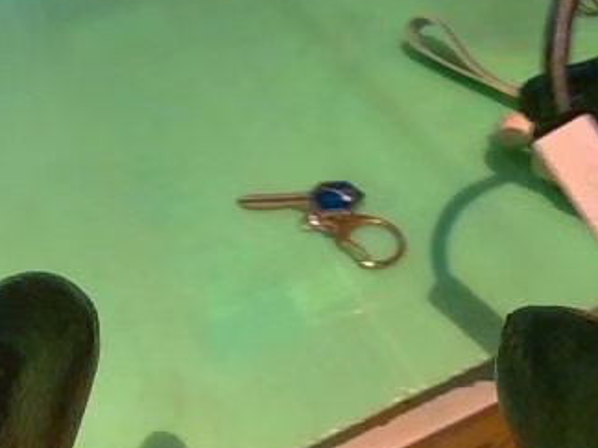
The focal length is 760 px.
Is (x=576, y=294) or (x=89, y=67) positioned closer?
(x=576, y=294)

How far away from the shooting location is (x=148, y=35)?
373mm

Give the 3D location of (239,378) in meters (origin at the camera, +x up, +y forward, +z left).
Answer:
(-0.051, 0.244, 0.020)

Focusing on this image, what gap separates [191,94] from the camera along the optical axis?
341mm

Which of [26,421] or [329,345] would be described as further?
[329,345]

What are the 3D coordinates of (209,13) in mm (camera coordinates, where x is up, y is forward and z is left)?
(107, 382, 46)

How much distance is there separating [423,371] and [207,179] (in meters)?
0.118

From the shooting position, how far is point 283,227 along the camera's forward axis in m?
0.286

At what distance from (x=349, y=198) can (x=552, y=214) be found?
74 millimetres

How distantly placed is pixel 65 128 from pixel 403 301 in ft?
0.563

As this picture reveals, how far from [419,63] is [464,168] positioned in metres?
0.068

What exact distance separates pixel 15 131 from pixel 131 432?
0.165m

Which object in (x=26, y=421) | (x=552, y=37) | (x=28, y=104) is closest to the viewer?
(x=26, y=421)

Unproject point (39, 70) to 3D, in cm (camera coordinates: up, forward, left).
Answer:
(7.5, 36.0, 12.7)

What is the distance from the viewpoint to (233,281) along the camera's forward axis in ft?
0.886

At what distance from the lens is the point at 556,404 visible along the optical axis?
0.091 metres

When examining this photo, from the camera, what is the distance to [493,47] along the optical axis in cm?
34.9

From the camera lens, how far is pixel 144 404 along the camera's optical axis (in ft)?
0.785

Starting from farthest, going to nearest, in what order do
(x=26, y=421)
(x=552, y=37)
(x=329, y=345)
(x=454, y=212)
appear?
(x=454, y=212)
(x=329, y=345)
(x=552, y=37)
(x=26, y=421)

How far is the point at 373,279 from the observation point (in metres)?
0.267

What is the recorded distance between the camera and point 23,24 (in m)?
0.387

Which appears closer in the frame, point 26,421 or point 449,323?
point 26,421

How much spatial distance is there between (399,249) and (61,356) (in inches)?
7.87
